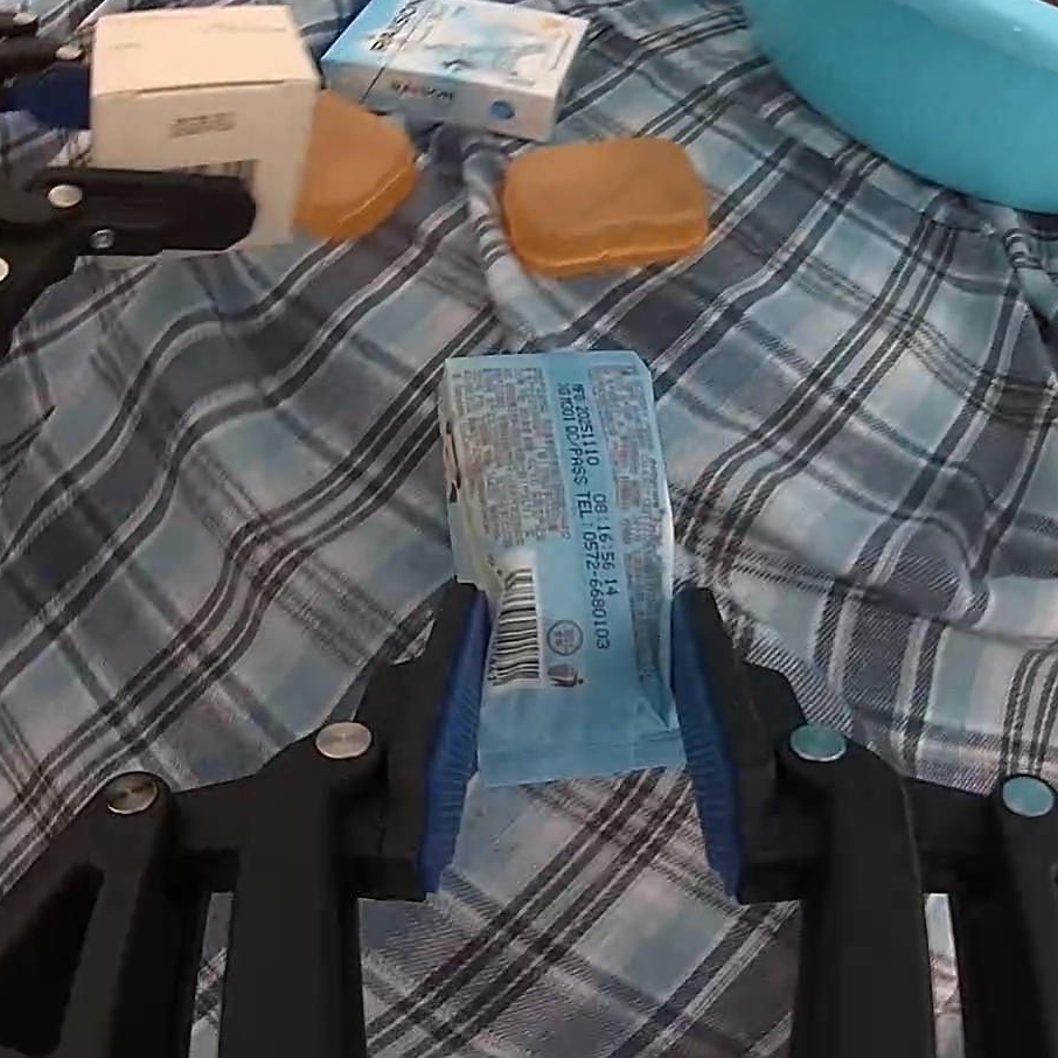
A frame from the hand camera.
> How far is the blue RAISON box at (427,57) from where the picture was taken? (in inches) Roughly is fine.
Approx. 9 inches
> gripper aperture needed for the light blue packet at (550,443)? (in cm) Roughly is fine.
Approx. 4 centimeters
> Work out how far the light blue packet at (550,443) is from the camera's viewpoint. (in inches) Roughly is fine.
Approx. 5 inches
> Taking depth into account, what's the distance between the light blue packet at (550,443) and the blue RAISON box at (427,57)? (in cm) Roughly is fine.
Approx. 17 centimeters
